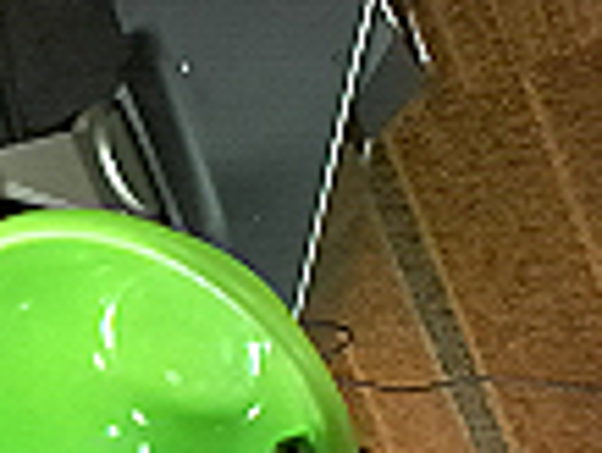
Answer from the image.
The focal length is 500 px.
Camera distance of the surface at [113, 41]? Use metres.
0.490 m
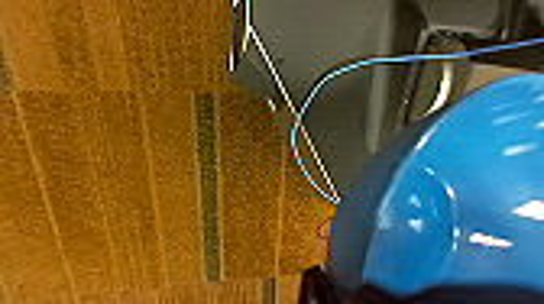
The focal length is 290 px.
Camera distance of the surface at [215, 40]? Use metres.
0.668 m
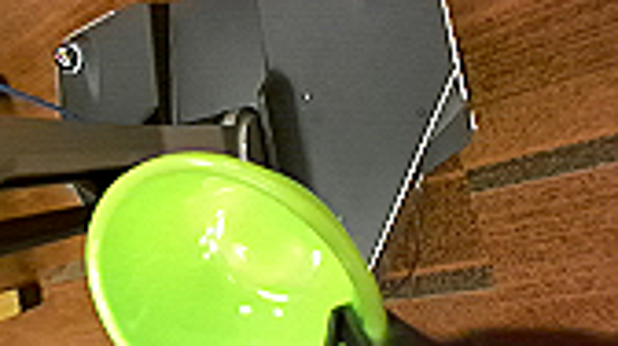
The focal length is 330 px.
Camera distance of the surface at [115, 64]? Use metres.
0.565 m
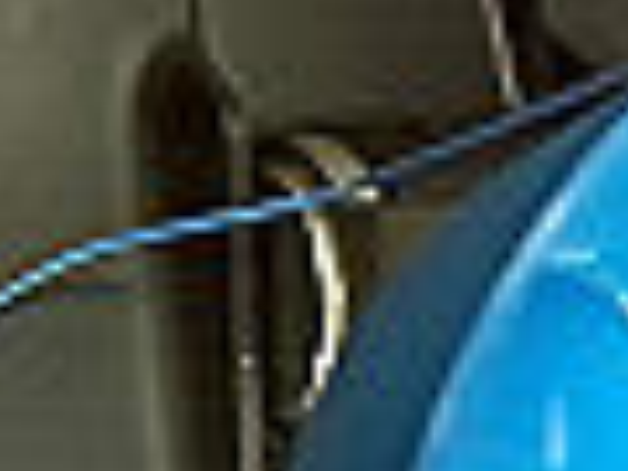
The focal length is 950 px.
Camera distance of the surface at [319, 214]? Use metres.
0.349 m
